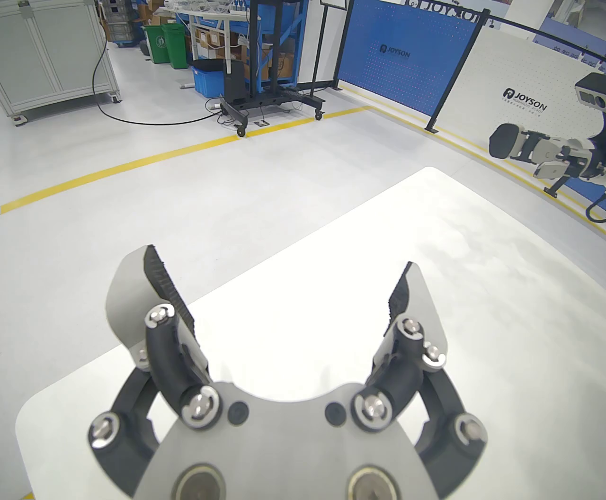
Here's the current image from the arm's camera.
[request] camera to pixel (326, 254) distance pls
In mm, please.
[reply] 404
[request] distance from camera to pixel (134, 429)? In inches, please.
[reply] 2.6
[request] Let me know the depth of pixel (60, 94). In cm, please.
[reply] 182.5
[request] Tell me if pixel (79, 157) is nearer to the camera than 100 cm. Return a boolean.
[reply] False
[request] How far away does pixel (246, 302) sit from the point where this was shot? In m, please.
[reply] 0.318
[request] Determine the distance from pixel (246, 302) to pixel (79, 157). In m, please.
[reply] 2.011
